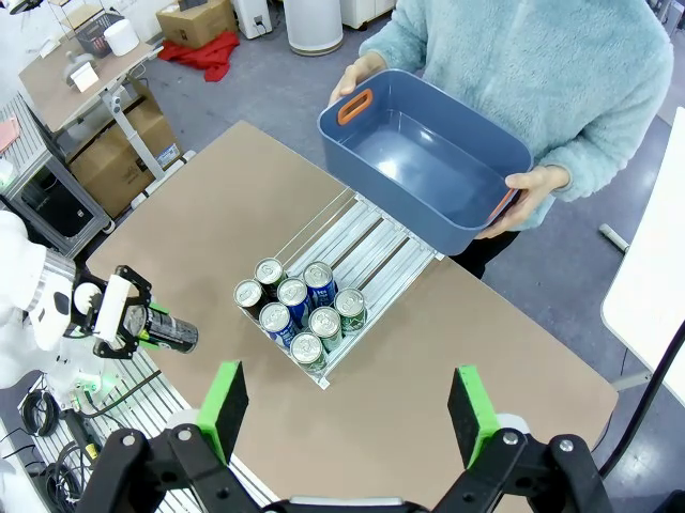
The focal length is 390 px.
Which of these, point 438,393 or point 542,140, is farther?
point 438,393

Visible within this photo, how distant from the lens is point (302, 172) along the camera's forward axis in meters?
0.928

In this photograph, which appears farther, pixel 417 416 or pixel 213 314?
pixel 213 314

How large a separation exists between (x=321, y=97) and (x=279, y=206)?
5.347 feet

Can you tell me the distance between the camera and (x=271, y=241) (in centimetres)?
85.5

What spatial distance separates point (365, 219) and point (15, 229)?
0.682 m

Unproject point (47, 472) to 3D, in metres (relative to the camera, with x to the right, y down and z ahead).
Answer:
(-0.816, 0.577, 0.727)

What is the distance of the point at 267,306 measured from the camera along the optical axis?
0.638m

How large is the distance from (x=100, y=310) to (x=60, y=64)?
79.40 inches

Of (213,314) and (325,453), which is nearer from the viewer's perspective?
(325,453)

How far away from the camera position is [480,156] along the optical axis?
62.2cm

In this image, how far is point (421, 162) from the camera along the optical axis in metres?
0.640

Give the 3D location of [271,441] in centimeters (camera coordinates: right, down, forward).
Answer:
(-13.4, 33.7, 67.4)

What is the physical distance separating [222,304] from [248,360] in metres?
0.140

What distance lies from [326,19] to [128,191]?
164.5 centimetres

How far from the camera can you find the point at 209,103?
230.9 centimetres

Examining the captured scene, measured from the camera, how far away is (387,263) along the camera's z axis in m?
0.808

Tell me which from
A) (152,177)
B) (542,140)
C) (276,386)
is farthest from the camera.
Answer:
(152,177)

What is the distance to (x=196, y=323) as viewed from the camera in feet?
2.569

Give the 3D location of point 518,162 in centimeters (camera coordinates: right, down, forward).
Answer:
(29.0, -16.8, 57.1)

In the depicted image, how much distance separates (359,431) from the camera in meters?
0.675

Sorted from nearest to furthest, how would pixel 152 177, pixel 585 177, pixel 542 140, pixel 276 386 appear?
pixel 585 177 → pixel 542 140 → pixel 276 386 → pixel 152 177

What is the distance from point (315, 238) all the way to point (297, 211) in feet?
0.288
